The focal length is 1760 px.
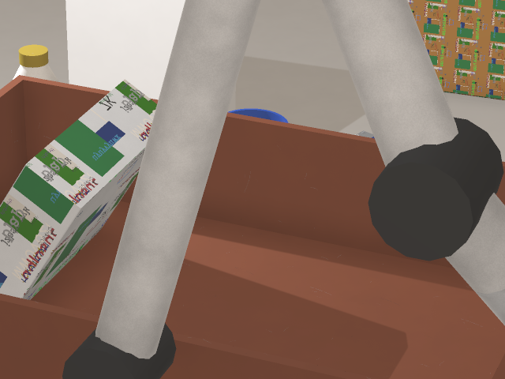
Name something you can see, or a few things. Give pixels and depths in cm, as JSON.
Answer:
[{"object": "box", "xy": [72, 189], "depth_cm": 150.6}]

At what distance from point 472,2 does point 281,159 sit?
1.967m

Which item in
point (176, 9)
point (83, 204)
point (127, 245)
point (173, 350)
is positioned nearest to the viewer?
point (127, 245)

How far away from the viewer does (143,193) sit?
1194 millimetres

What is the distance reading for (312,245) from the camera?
1.725 m

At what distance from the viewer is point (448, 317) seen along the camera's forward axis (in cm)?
160.8

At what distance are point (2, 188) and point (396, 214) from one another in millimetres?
868

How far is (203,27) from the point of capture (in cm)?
111.8

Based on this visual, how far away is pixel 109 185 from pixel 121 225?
0.654 ft

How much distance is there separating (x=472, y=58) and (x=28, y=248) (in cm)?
223.7

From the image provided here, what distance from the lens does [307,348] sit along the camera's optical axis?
61.37 inches

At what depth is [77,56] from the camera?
3.181 meters

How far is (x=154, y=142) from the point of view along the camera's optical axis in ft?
3.854

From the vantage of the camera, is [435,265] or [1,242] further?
[435,265]

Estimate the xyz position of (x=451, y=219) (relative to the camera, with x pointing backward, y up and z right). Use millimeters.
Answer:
(-974, -16, 110)

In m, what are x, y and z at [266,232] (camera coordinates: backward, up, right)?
(-1.748, -0.043, 0.014)

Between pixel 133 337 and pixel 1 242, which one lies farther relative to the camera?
pixel 1 242

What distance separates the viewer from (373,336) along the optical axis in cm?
157.8
